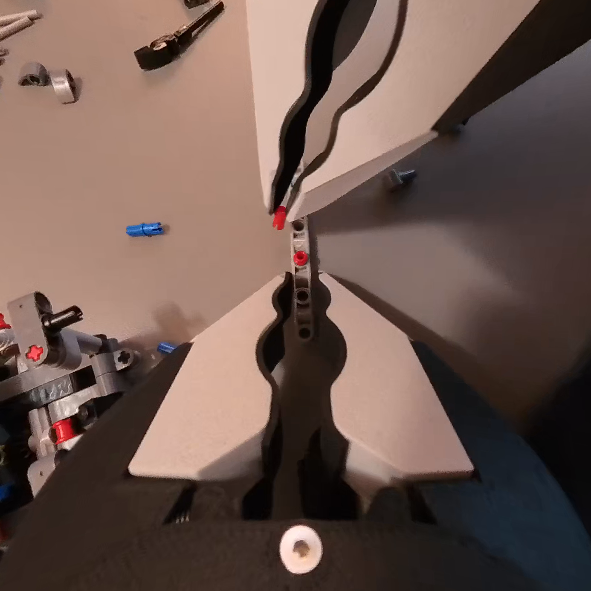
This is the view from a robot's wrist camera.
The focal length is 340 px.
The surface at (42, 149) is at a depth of 17.6 cm.
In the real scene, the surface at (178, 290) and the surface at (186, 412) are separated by 9.1 cm, point to point.
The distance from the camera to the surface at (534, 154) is 17.2 cm.
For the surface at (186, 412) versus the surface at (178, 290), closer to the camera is the surface at (186, 412).
